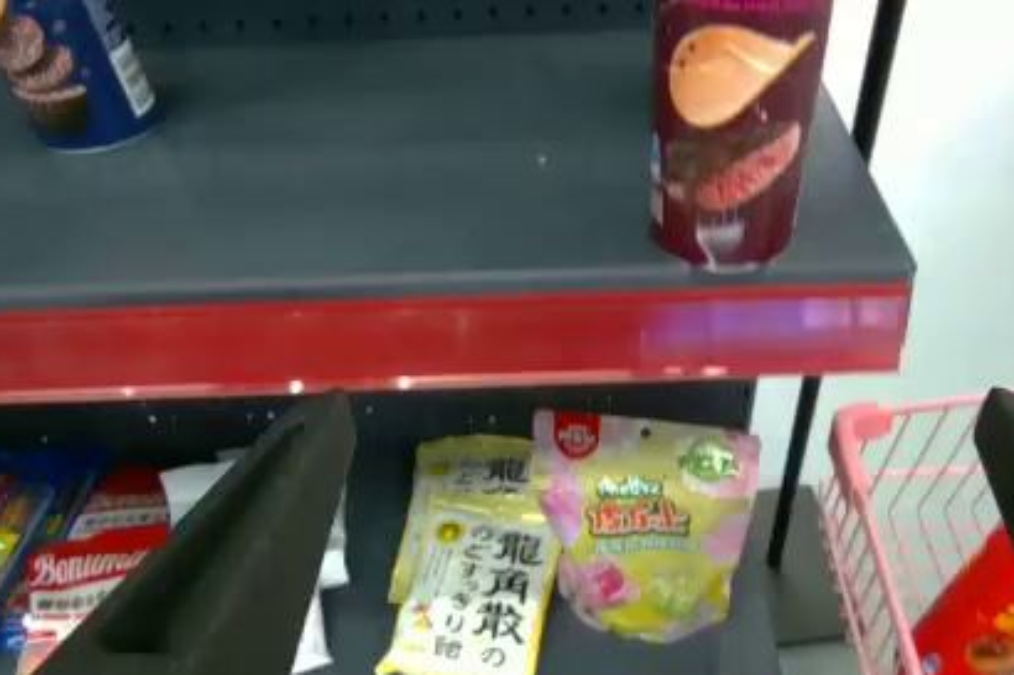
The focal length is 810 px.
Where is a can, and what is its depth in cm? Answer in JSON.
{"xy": [740, 48], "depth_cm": 27.8}
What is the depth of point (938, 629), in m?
0.503
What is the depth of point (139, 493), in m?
0.799
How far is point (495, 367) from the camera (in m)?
0.360
